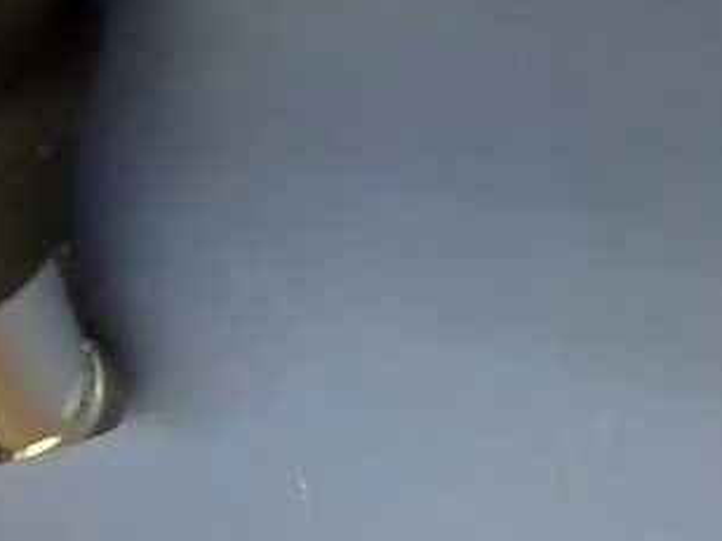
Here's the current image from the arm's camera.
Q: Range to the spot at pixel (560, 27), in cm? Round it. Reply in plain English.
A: The distance between the lens and the spot at pixel (560, 27) is 6 centimetres.
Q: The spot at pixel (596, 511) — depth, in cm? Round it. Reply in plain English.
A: The spot at pixel (596, 511) appears at a camera distance of 8 centimetres.
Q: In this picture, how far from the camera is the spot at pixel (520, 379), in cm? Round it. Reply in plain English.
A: The distance between the lens and the spot at pixel (520, 379) is 7 centimetres.
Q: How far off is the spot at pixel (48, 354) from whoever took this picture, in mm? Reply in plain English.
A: Along the camera's viewing axis, the spot at pixel (48, 354) is 80 millimetres out.
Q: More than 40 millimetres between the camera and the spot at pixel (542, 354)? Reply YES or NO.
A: YES
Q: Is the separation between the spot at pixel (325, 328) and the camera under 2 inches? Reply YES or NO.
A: NO
